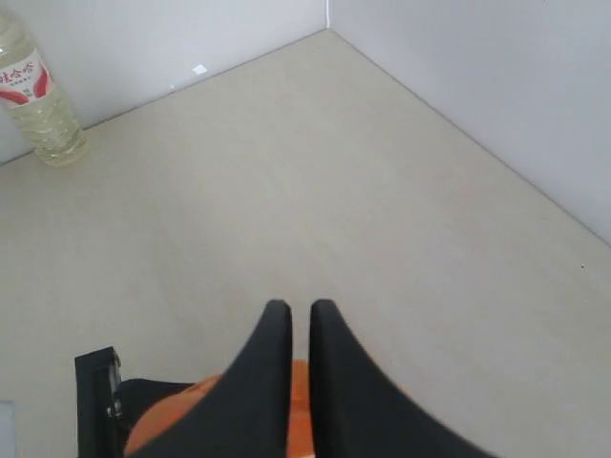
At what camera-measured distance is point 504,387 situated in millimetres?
379

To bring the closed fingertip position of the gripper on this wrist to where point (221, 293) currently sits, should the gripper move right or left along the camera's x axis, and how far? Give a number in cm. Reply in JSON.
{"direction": "left", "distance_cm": 8.0}

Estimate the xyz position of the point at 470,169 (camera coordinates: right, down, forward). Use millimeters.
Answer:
(184, -46, 524)

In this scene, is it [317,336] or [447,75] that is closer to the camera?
[317,336]

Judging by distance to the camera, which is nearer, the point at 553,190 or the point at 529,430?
the point at 529,430

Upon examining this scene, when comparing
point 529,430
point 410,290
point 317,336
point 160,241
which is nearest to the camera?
point 317,336

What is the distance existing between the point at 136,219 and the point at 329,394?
1.596 feet

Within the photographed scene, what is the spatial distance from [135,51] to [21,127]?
6.34 inches

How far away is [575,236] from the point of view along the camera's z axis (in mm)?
460

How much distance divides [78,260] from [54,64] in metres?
0.237

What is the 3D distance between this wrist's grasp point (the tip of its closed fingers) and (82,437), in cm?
16.2

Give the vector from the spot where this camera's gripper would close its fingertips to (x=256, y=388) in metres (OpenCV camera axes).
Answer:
(-0.007, -0.003, -0.043)

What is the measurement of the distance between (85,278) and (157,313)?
94 millimetres

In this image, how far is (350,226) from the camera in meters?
0.490

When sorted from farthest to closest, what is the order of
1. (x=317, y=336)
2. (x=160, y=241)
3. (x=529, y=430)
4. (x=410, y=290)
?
(x=160, y=241) > (x=410, y=290) > (x=529, y=430) > (x=317, y=336)

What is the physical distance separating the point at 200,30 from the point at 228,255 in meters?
0.317

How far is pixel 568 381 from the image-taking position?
37.8 centimetres

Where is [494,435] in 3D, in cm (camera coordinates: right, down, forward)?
(14.3, 17.0, 35.9)

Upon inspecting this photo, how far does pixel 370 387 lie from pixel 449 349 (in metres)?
0.354

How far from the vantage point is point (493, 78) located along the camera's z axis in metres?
0.475

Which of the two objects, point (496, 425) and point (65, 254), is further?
point (65, 254)

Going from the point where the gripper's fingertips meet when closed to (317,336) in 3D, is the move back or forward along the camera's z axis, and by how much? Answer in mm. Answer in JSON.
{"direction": "back", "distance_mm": 24}

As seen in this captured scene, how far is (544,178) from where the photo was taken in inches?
19.14

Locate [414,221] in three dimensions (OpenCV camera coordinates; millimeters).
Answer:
(114, 12, 486)

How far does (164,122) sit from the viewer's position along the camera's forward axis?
24.49 inches

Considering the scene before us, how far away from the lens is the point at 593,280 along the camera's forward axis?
431mm

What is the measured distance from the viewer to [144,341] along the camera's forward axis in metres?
0.431
